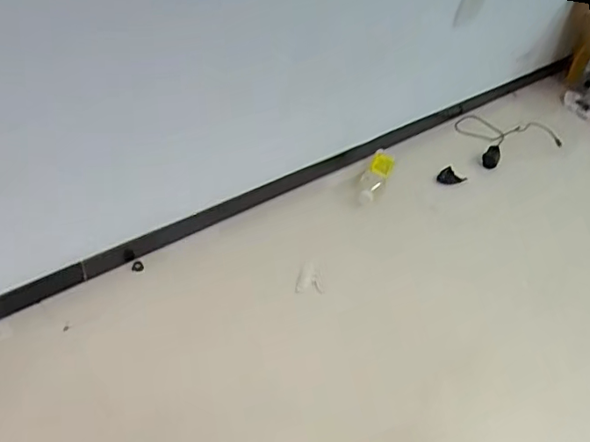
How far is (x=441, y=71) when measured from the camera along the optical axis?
4.291 feet

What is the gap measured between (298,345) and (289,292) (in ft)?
0.322

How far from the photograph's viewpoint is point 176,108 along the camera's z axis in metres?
0.718

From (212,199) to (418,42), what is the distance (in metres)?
0.540

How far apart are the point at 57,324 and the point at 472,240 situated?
830 millimetres

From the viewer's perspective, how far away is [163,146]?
816 mm

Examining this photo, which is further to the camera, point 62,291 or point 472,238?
point 472,238

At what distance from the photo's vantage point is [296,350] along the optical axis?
1026 millimetres

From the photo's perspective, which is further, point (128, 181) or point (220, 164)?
point (220, 164)

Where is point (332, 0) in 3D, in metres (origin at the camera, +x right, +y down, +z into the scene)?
(0.054, -0.317, 0.798)

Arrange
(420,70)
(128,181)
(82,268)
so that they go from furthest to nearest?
1. (420,70)
2. (82,268)
3. (128,181)

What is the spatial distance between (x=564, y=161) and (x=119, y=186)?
117.6 cm

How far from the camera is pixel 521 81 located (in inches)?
63.36

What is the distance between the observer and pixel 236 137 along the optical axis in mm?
952

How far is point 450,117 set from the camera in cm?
149.0

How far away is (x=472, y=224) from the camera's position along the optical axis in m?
1.231

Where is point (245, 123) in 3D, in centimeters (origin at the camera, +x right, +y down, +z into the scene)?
(-8.2, -16.2, 91.9)

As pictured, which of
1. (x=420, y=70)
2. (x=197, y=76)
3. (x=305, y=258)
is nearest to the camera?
(x=197, y=76)

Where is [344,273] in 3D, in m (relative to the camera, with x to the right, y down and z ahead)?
(0.099, 0.104, 1.105)

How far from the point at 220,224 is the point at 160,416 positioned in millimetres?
418

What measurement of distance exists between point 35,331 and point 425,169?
2.957 ft

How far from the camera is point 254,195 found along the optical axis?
3.890ft

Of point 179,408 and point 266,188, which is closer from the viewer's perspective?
point 179,408
